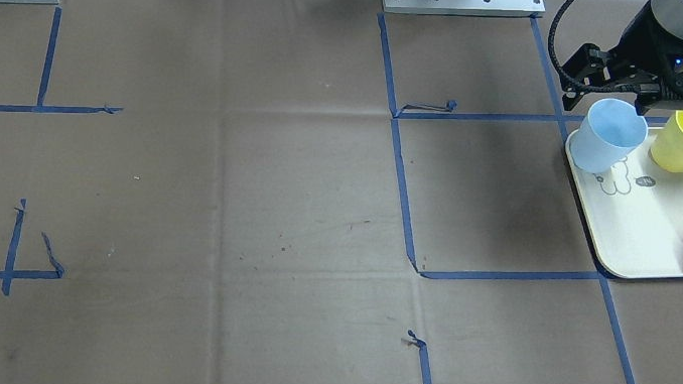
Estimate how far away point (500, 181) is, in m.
0.940
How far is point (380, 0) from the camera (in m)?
1.090
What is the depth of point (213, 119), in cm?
96.4
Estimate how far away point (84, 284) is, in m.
0.840
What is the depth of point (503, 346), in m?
0.829
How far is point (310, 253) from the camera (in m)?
0.873
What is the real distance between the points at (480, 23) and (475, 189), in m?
0.296
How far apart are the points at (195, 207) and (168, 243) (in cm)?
6.1
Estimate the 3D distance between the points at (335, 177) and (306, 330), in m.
0.210
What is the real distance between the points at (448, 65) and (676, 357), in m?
0.481
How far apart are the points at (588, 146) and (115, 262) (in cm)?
61.8
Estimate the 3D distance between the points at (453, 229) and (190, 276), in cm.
34.0
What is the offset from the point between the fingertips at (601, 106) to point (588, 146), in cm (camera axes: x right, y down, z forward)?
0.3, 4.8, 4.2
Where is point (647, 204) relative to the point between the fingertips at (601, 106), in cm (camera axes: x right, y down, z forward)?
9.2, 12.3, 6.9
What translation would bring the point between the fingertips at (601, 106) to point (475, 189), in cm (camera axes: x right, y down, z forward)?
-13.3, 10.5, 7.4
